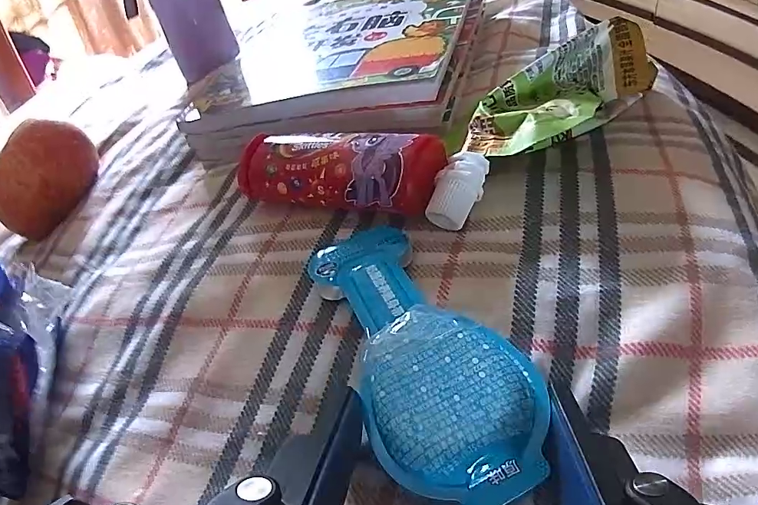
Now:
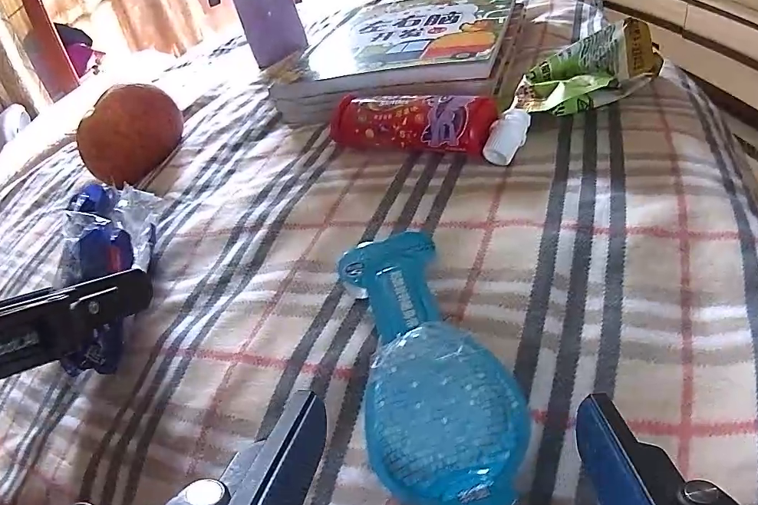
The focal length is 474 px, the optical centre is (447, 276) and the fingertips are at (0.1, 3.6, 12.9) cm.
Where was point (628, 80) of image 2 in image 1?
[616, 99]
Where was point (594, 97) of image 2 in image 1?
[574, 129]
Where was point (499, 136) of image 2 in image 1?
[446, 192]
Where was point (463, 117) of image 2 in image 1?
[397, 167]
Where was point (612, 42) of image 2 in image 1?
[594, 49]
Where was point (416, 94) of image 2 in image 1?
[341, 131]
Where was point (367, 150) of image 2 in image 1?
[282, 206]
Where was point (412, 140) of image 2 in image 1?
[333, 198]
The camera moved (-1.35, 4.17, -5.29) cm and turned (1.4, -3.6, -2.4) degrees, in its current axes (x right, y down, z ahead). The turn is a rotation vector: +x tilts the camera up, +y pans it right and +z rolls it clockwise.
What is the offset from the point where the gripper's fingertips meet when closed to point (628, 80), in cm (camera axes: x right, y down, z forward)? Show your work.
Same point in image 1: (616, 99)
Lens distortion: too large to triangulate
Depth by eye ~ 24.1 cm
Right of the camera ~ 10.4 cm
Down from the camera ~ -11.2 cm
Offset = (right, down, depth) - fingertips = (10.4, -11.2, 24.1) - (0.1, 3.6, 12.9) = (10.3, -14.8, 11.2) cm
Between the fingers? no
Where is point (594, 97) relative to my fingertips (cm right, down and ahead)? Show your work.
Same point in image 1: (574, 129)
Lens distortion: too large to triangulate
Depth by eye ~ 23.5 cm
Right of the camera ~ 8.0 cm
Down from the camera ~ -9.7 cm
Offset = (right, down, depth) - fingertips = (8.0, -9.7, 23.5) - (0.1, 3.6, 12.9) = (7.9, -13.3, 10.6) cm
Between the fingers? no
